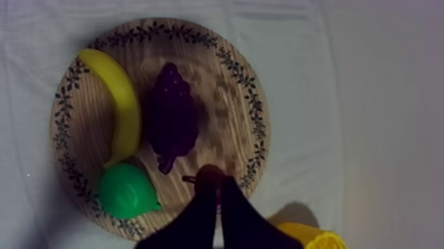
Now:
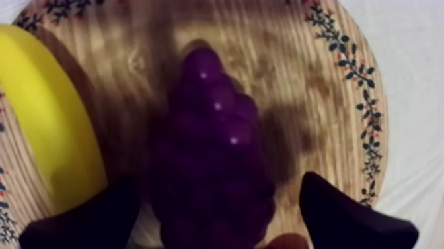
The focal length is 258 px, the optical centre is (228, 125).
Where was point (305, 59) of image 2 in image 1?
[215, 73]
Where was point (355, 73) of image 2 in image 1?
[242, 80]
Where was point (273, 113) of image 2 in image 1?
[200, 97]
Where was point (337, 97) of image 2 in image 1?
[232, 91]
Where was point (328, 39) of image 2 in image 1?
[227, 64]
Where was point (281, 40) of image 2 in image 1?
[204, 64]
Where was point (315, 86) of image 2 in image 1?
[221, 85]
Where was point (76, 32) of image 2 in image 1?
[121, 52]
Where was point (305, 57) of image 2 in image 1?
[215, 72]
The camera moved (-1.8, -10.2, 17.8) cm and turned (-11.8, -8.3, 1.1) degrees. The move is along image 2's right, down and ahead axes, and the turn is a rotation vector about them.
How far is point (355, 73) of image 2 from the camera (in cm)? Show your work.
Match in image 1: (242, 80)
Lens distortion: too large to triangulate
Depth ≈ 16.0 cm
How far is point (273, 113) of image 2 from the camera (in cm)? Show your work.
Match in image 1: (200, 97)
Lens distortion: small
Without the rotation = (200, 97) rotated by (11.8, 8.3, -1.1) degrees = (236, 42)
Parallax in y = 42 - 113 = -71 px
Pixels from centre = 42 - 125 = -83 px
Depth = (focal length × move down - pixels from centre × move ahead) / parallax = (258 × (-10.2) - (-83) × 17.8) / (-71) = (-2631.6 - (-1477.4)) / (-71) = -1154.2 / (-71) = 16.3 cm
